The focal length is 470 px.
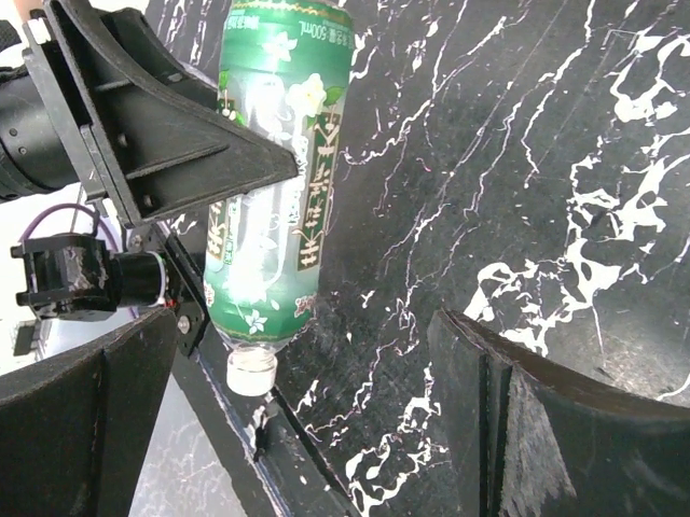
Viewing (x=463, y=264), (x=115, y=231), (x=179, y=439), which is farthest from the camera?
(x=115, y=231)

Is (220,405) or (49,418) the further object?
(220,405)

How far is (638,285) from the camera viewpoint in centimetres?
22.9

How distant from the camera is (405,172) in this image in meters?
0.319

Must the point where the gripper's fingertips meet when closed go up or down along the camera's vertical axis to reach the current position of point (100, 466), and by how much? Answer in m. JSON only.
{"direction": "down", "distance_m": 0.025}

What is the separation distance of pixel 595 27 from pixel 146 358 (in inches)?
10.18

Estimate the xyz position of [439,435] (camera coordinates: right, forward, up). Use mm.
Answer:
(60, 302, -114)

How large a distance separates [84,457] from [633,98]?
0.264m

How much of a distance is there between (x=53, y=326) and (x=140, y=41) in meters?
0.820

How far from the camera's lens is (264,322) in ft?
0.824

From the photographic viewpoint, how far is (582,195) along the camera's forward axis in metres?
0.245

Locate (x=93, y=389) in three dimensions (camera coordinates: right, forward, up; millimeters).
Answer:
(-51, 92, -27)

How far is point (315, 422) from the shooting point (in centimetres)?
37.9

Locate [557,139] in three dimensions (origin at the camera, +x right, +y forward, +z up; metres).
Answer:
(0.113, 0.253, 0.063)

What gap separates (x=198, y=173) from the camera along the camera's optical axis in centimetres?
22.5

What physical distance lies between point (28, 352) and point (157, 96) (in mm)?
1057

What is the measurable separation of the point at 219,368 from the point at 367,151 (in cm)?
27.6

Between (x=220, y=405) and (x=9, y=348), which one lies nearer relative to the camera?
(x=220, y=405)

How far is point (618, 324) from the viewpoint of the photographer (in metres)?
0.235

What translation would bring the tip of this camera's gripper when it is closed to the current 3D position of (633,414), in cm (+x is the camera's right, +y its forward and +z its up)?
(5.4, -8.4, -0.3)

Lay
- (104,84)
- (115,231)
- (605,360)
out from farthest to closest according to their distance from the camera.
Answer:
1. (115,231)
2. (605,360)
3. (104,84)

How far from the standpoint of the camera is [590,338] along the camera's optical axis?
0.243m

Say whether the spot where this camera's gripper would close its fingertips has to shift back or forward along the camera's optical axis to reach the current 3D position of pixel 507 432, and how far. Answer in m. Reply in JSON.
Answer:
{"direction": "back", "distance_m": 0.058}

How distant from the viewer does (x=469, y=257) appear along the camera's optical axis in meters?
0.287

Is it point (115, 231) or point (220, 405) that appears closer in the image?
point (220, 405)

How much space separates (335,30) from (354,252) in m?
0.165

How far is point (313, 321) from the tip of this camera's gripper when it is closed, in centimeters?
23.4
